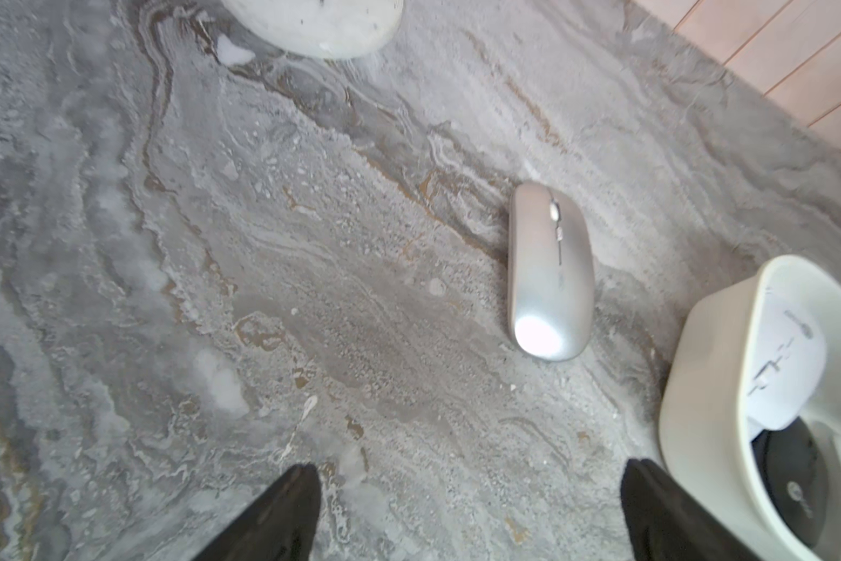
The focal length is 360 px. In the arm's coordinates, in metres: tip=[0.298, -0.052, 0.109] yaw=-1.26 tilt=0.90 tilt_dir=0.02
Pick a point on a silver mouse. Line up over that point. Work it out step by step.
Silver mouse: at (550, 250)
Where the gripper would land: (404, 449)
Offset right in the image ≈ 0.076 m
Offset up in the image ≈ 0.100 m
Image right, in the arm's axes = (cos(yaw), sin(yaw)) = (cos(-1.26), sin(-1.26)) = (0.306, -0.952)
Image up, in the arm's axes = (-sin(yaw), cos(yaw)) = (0.952, 0.306)
Move = offset right × image right + offset up × image up = 0.076 × (0.306, -0.952) + 0.100 × (0.952, 0.306) = (0.118, -0.042) m
Target = tip + move = (0.298, -0.052) + (0.118, -0.042) = (0.416, -0.094) m
Length of the move = √(0.118² + (-0.042)²) = 0.125 m
Lined up before moving (within 0.02 m)? 0.125 ≥ 0.02, so no
